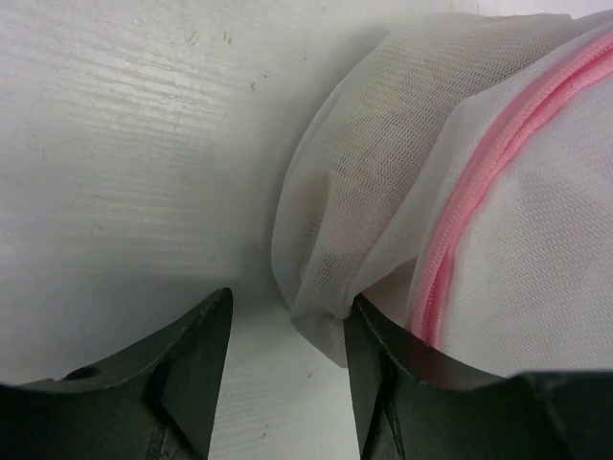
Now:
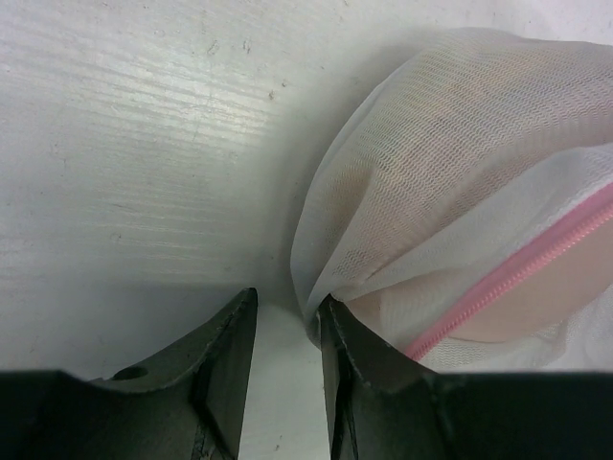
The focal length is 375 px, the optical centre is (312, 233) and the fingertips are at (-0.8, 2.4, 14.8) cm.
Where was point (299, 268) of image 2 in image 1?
[279, 266]
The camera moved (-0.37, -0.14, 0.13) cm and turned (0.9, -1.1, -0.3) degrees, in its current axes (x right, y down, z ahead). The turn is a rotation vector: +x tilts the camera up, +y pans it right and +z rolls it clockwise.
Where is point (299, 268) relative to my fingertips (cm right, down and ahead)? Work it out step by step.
Match in image 1: (279, 266)
Lens distortion: too large to triangulate
Depth by eye ~ 14.9 cm
Right of the camera = (x - centre x) * depth / focal length = (299 - 312) * 14.9 / 375 = -0.5 cm
Down from the camera = (y - centre y) * depth / focal length = (268 - 233) * 14.9 / 375 = 1.4 cm
From the fingertips = (right, down, depth) - fingertips = (-0.5, 1.4, 14.9) - (-0.8, 2.4, 14.8) = (0.3, -1.0, 0.1) cm
Between the fingers? maybe
